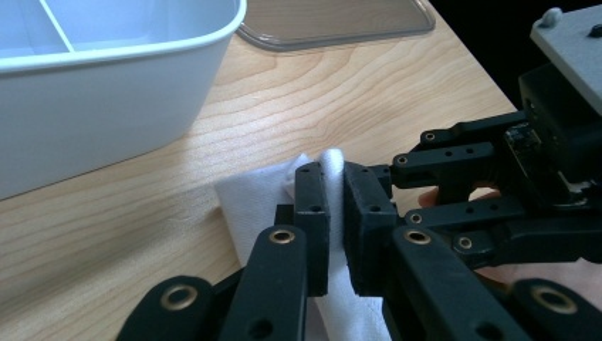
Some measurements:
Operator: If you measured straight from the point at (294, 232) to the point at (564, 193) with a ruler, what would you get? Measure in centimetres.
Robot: Approximately 15.6 cm.
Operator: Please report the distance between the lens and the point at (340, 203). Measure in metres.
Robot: Close to 0.111 m.
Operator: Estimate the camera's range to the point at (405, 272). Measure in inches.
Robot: About 2.5 in from the camera.
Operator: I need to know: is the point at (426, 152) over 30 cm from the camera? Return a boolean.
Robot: false
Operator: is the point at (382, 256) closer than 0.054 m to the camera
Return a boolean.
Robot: false
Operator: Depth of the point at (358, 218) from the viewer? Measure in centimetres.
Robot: Roughly 8.4 cm.
